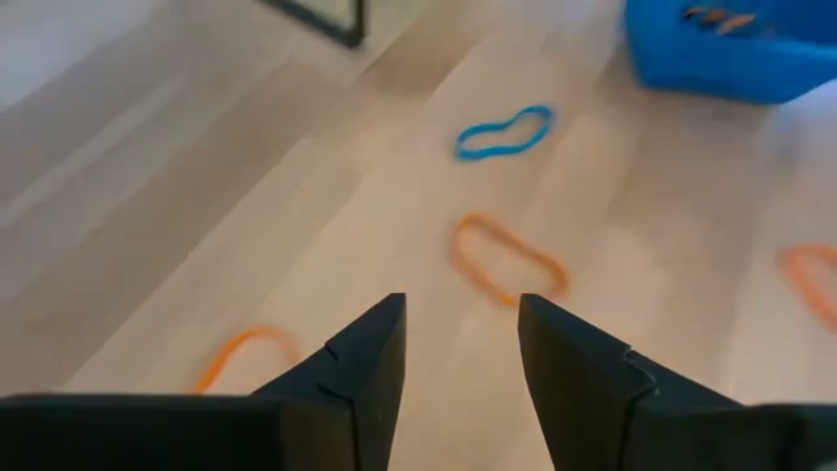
the blue bin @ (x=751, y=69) distance from lens: 12in
fingertip line-up move for the blue bin: Right by 9in / up by 3in
